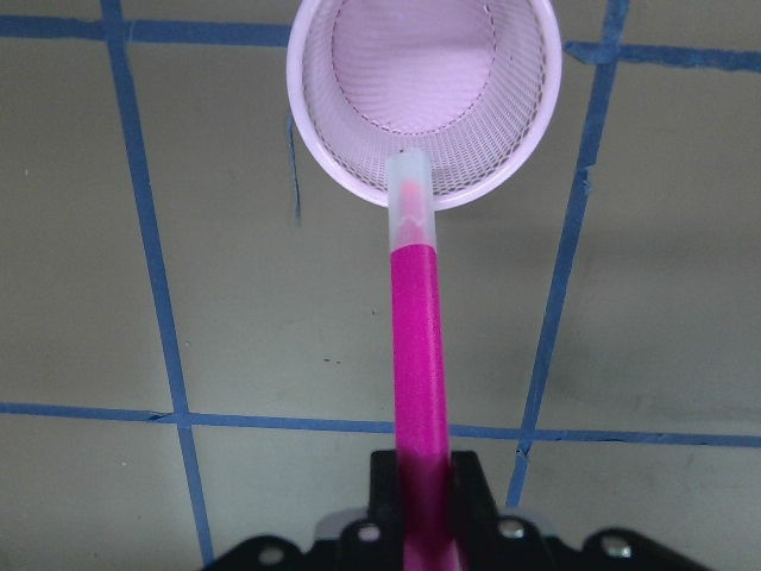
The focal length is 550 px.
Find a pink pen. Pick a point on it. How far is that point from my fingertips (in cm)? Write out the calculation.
Where the fingertips would meet: at (423, 484), depth: about 16.0 cm
Pink pen: at (419, 356), depth: about 15.7 cm
Ahead = object depth - fingertip depth = 15.7 - 16.0 = -0.3 cm
Right of the fingertips: about -0.1 cm
Down from the fingertips: about -3.8 cm
Straight-line distance = sqrt(ahead^2 + right^2 + down^2) = sqrt((-0.3)^2 + (-0.1)^2 + (-3.8)^2) = 3.8 cm
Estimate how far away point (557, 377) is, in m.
0.362
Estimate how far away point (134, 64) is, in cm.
27.4
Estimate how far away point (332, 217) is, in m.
0.311
